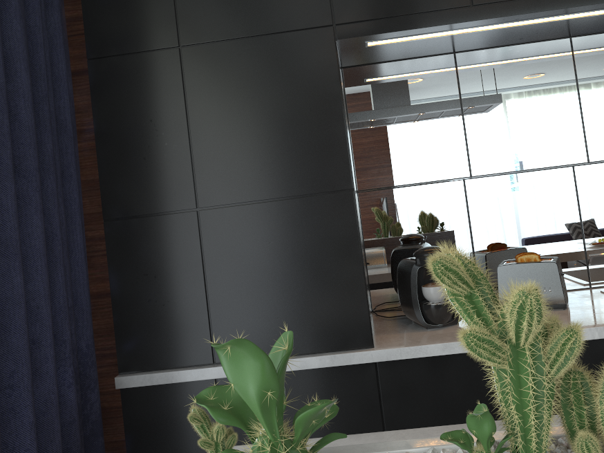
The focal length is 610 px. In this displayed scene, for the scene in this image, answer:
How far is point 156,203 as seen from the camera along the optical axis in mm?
2249

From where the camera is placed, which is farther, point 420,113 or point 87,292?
point 420,113

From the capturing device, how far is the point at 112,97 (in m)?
2.25

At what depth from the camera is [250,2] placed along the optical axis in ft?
7.14

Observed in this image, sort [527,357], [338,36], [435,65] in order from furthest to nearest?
[435,65] > [338,36] > [527,357]

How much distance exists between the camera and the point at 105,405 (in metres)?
2.31

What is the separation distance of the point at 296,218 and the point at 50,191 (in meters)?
0.82

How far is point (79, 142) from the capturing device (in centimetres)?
228

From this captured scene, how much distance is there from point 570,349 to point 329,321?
155 cm

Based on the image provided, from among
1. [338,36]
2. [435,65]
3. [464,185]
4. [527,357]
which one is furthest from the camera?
[464,185]

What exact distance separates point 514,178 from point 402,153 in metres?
0.57

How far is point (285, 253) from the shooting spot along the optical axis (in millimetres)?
2208

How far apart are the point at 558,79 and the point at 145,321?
1942 millimetres

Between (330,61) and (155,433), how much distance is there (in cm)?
148

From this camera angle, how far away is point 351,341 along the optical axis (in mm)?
2200

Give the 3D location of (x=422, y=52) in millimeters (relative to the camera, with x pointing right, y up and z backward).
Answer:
(510, 733, -2514)

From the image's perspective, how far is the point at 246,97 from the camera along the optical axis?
2.20m

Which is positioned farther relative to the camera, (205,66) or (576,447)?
(205,66)

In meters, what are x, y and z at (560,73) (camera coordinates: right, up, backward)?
(1.11, 0.65, -2.54)

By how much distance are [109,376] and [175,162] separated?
0.81 metres

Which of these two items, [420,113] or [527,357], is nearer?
[527,357]

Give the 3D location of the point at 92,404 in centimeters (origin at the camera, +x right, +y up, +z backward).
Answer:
(-72, -61, -220)

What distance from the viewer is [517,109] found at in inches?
101
